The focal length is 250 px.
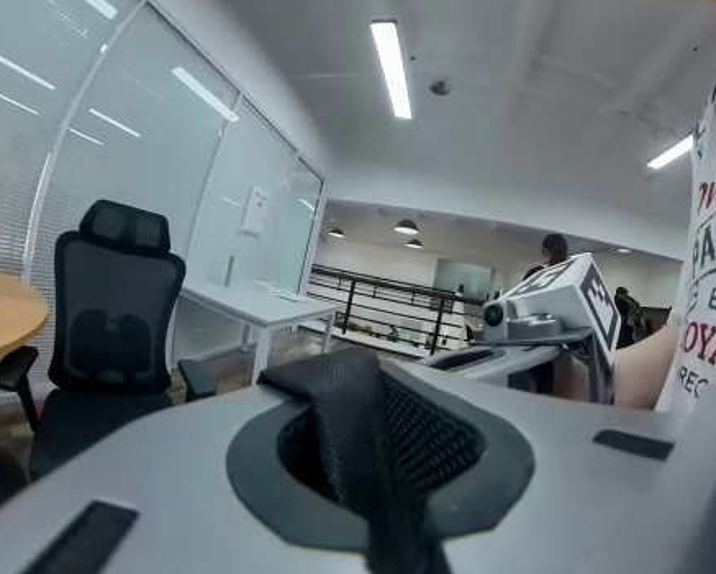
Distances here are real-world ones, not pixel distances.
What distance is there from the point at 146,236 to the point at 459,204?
331.1 centimetres

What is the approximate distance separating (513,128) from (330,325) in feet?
11.030

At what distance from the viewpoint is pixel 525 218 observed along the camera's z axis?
9.200 ft

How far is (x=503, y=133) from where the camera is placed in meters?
2.610

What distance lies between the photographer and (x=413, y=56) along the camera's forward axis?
201.6cm

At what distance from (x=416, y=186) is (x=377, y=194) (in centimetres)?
58.2

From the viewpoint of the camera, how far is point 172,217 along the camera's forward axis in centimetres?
147.0

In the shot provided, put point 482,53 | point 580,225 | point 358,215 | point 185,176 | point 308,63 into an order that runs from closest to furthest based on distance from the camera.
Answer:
point 185,176 → point 482,53 → point 308,63 → point 580,225 → point 358,215

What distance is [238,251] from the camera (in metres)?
2.213

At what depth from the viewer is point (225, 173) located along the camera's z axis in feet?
5.860

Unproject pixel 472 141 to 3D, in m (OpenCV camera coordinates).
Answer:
(1.593, -1.974, 2.833)

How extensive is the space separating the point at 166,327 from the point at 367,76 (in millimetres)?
2821

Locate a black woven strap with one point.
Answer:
[371, 460]

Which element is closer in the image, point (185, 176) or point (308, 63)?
point (185, 176)

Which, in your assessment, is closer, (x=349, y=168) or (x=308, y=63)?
(x=308, y=63)

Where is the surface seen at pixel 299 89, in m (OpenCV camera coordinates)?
(-0.714, -2.222, 2.246)

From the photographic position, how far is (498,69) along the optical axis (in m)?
1.848

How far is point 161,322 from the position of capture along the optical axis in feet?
2.754
